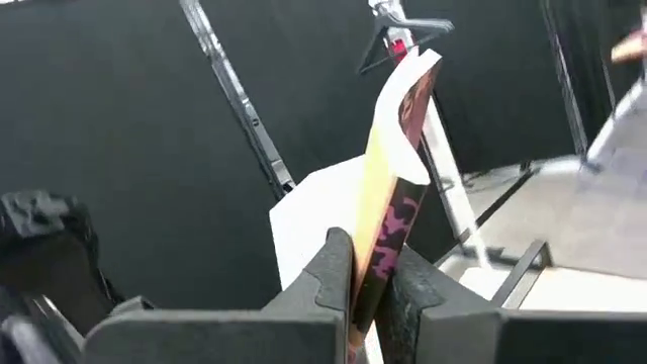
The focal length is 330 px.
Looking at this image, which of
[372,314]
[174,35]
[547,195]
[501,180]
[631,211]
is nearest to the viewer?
[372,314]

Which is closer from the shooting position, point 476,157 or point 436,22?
point 436,22

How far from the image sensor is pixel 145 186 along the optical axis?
3.811 feet

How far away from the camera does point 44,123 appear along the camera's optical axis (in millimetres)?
1020

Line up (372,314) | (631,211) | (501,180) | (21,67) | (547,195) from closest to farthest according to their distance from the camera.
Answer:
(372,314) < (21,67) < (631,211) < (547,195) < (501,180)

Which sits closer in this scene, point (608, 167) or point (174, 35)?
point (174, 35)

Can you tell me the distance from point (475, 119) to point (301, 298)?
9.348 feet

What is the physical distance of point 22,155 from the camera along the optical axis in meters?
0.989

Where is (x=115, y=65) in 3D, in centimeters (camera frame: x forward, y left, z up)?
(112.5, 73.2, 40.7)

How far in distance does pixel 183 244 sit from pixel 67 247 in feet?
3.220

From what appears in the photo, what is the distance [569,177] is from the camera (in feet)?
7.174

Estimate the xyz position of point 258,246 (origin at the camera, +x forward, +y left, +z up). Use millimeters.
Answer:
(1351, 282, -263)

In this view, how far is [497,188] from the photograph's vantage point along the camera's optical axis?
8.097ft

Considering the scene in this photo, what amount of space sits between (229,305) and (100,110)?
2.779ft

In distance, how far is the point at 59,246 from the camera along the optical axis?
29.4cm

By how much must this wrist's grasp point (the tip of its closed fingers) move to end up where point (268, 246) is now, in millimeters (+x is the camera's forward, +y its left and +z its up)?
(1260, 254, -247)

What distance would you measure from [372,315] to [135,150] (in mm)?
1278

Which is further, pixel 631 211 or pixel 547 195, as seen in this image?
pixel 547 195

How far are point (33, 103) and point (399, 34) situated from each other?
1.280 metres

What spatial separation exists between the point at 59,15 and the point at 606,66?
10.997 ft

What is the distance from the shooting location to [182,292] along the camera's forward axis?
121.3 centimetres

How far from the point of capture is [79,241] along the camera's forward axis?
1.009 feet

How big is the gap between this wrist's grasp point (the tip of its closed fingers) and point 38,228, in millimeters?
311

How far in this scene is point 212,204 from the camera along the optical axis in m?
1.273

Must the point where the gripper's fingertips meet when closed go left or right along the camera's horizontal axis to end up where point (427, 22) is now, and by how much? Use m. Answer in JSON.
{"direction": "right", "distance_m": 0.348}

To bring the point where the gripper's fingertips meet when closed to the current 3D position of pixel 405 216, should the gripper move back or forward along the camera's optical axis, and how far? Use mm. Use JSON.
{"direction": "back", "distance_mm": 40}

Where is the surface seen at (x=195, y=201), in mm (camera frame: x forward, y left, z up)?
(1243, 499, -73)
